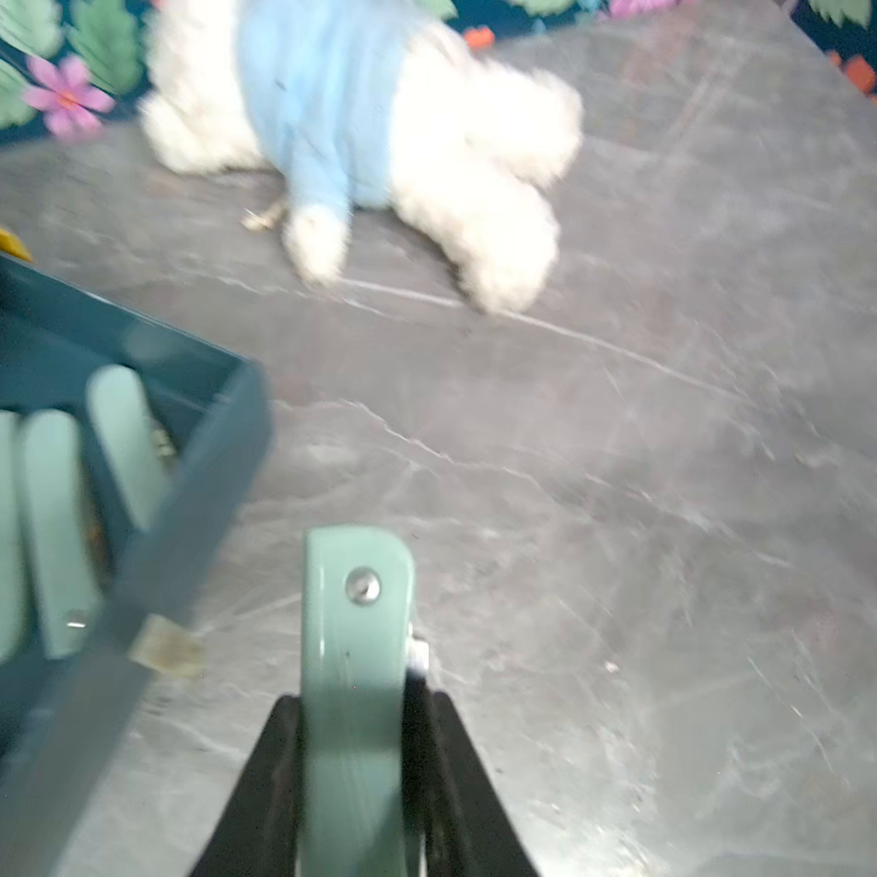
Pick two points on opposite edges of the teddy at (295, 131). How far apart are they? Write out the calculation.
Physical size: about 30.7 cm
Opposite edges: (138, 107), (563, 173)
Size in pixels = sqrt((563 - 138)^2 + (173 - 107)^2) = 430 px
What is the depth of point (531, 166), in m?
0.351
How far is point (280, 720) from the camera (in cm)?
8.5
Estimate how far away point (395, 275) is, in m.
0.364
